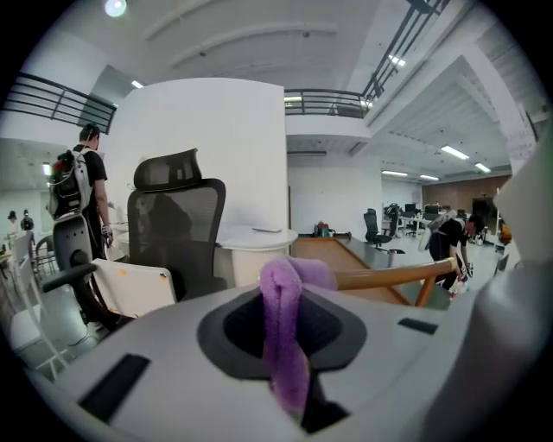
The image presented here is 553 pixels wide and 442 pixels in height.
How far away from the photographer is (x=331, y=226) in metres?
3.481

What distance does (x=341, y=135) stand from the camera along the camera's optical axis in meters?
2.087

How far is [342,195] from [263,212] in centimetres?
312.5

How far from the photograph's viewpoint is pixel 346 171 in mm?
3238

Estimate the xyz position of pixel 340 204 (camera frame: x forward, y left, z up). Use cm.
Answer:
(337.6, -177.9, 50.4)

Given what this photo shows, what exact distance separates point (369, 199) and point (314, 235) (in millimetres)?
1943

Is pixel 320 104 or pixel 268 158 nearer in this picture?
pixel 268 158

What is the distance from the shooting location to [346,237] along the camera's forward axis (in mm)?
3269

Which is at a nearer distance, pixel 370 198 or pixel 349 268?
pixel 349 268

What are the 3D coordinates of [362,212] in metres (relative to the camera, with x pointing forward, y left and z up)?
(3.322, -2.452, 0.271)

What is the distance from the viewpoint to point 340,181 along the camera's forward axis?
10.821ft

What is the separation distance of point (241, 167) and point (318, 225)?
274.6 cm

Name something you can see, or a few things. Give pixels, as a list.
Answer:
- bar (393, 277)
- cloth (282, 319)

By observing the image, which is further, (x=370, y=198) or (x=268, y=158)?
(x=370, y=198)

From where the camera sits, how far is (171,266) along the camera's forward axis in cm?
39.4

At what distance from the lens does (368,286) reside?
0.473ft

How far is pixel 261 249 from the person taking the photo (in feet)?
1.514

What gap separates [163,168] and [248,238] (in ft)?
1.533
